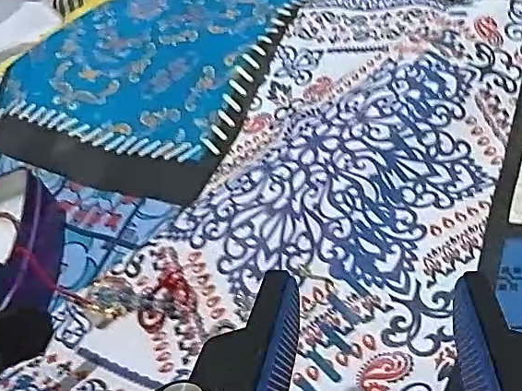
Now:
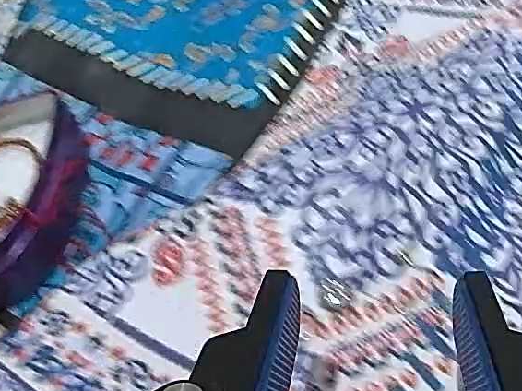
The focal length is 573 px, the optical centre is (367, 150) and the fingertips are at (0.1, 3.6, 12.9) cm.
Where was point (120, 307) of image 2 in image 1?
[83, 339]
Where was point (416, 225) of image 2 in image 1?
[314, 242]
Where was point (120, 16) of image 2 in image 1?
[81, 93]
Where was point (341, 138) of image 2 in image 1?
[254, 177]
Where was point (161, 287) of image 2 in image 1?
[115, 319]
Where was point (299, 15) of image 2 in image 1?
[232, 72]
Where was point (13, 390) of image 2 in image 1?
out of view
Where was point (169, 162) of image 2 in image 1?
[130, 218]
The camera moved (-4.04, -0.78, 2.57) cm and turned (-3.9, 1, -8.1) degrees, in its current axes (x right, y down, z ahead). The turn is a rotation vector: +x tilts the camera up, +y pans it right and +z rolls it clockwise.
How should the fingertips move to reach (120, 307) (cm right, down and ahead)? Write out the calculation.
In image 1: (83, 339)
Lens distortion: too large to triangulate
Depth by eye ≈ 16.7 cm
Right of the camera ≈ -8.0 cm
Down from the camera ≈ 5.1 cm
From the fingertips = (right, down, depth) - fingertips = (-8.0, 5.1, 16.7) - (0.1, 3.6, 12.9) = (-8.1, 1.5, 3.8) cm
If I closed now, would that point be between the fingertips? no
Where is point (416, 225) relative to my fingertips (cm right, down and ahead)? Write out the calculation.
In image 1: (314, 242)
Lens distortion: small
With the camera's turn undone = (314, 242) rotated by (3.9, -1, 8.1) degrees = (295, 194)
Parallax in x = 295 - 416 = -121 px
Pixels from centre = 295 - 367 = -72 px
Depth = (focal length * move right - pixels from centre * move ahead) / parallax = (573 * (-4.04) - (-72) * 2.57) / (-121) = (-2314.92 - (-185.04)) / (-121) = -2129.88 / (-121) = 17.6 cm
Right of the camera = (x - centre x) * depth / focal length = (416 - 367) * 17.6 / 573 = 1.5 cm
Down from the camera = (y - centre y) * depth / focal length = (225 - 150) * 17.6 / 573 = 2.3 cm
From the fingertips = (right, down, depth) - fingertips = (1.5, 2.3, 17.6) - (0.1, 3.6, 12.9) = (1.4, -1.3, 4.7) cm
If I closed now, would that point be between the fingertips? no
